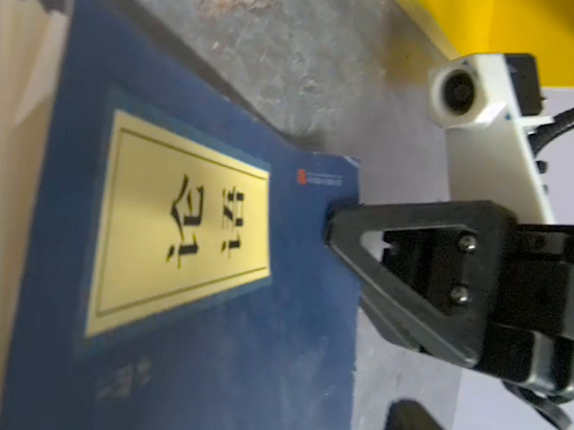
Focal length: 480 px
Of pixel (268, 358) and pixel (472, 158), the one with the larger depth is pixel (472, 158).
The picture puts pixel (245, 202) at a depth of 14 centimeters.
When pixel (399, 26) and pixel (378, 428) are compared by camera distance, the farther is pixel (378, 428).
